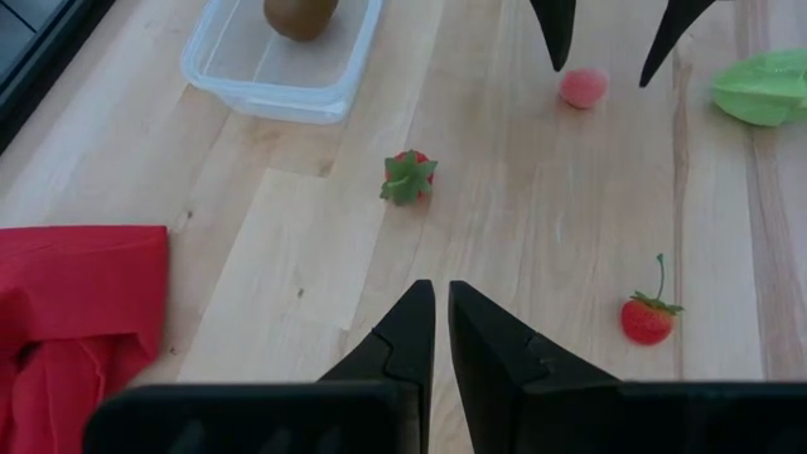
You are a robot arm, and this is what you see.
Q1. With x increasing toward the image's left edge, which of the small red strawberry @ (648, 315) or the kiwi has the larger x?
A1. The kiwi

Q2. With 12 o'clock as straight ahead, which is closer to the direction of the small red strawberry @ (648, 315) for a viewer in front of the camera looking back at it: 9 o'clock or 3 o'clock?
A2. 9 o'clock

